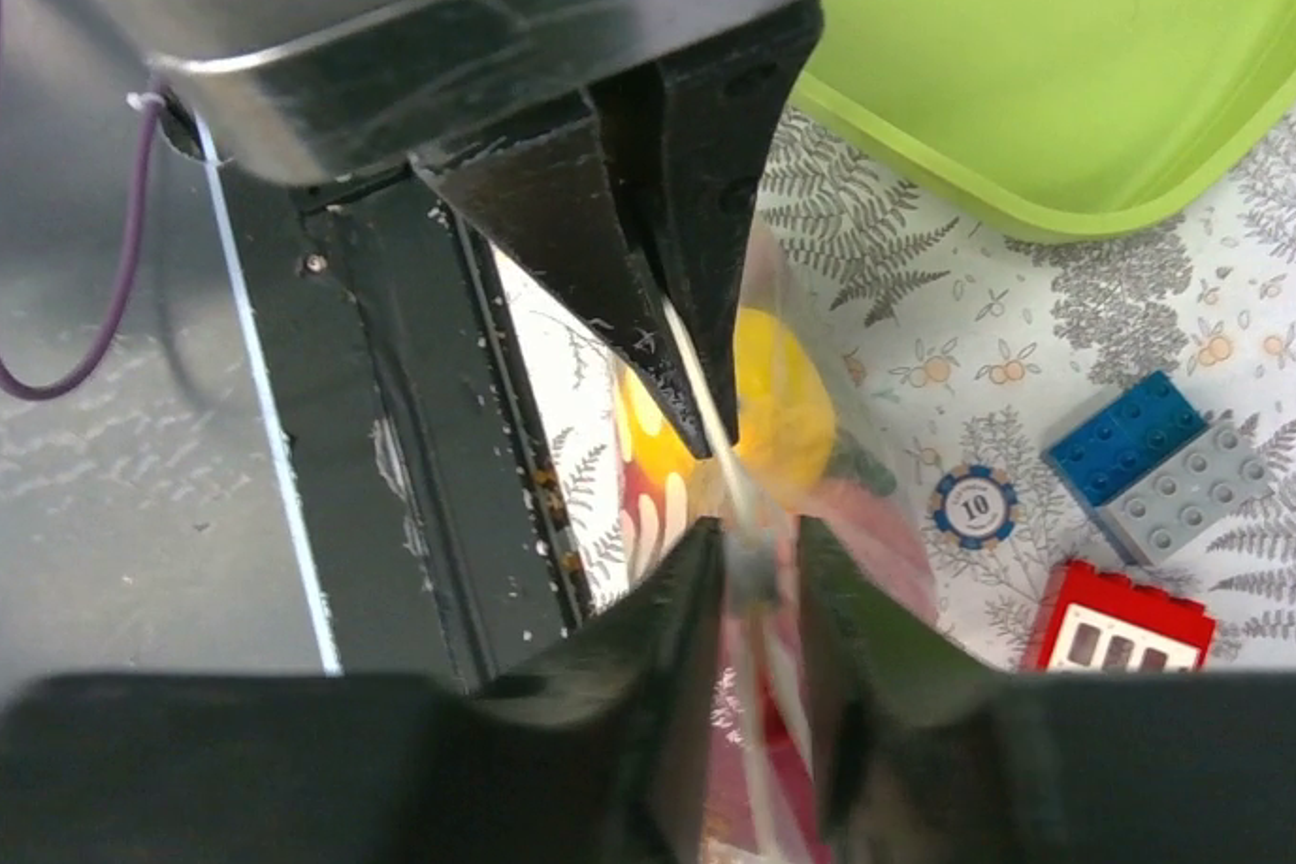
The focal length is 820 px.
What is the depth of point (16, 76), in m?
0.488
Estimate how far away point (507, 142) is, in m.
0.096
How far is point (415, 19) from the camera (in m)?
0.084
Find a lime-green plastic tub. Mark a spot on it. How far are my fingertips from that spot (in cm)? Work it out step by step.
Where the fingertips would meet: pixel (758, 533), depth ≈ 14.9 cm
Lime-green plastic tub: pixel (1057, 93), depth ≈ 40.7 cm
Ahead = object depth - fingertip depth = 40.7 - 14.9 = 25.8 cm
Right of the fingertips ≈ 14.9 cm
Down from the fingertips ≈ -18.9 cm
Straight-line distance = √(ahead² + right² + down²) = √(25.8² + 14.9² + (-18.9)²) = 35.3 cm
